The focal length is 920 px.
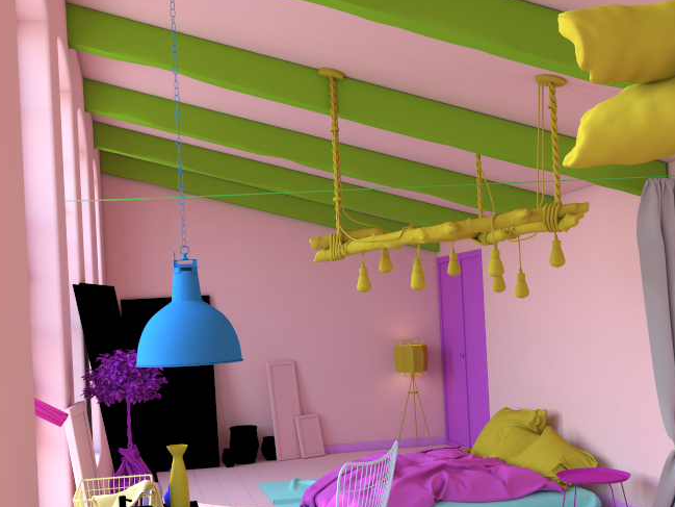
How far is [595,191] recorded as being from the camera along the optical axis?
843 centimetres

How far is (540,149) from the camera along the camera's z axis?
7072mm

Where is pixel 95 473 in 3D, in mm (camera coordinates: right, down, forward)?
(-1339, 1212, 5000)

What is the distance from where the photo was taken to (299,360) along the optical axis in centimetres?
1231

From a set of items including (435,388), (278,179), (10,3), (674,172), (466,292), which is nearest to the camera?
(10,3)

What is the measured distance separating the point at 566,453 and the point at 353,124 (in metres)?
3.54

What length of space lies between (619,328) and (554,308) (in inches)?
49.2

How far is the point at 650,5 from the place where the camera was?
3.65 feet

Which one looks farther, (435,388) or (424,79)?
(435,388)

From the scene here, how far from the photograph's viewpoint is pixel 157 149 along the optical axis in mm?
10260

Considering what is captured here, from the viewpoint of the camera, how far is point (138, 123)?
27.9ft

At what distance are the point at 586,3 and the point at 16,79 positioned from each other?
2917mm

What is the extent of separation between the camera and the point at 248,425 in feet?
39.4

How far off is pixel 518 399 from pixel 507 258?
5.15 ft

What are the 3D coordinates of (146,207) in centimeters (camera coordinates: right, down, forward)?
(-250, -60, 1203)

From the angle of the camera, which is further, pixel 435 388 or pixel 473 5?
pixel 435 388

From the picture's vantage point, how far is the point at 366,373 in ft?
41.0

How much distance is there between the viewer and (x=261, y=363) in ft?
40.0

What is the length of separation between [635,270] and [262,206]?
5687mm

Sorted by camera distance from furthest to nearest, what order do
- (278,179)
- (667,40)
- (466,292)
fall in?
(466,292)
(278,179)
(667,40)

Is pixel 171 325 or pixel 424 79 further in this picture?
pixel 424 79

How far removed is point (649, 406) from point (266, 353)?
228 inches

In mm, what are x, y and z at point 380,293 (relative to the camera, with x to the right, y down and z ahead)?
(581, 543, 12616)
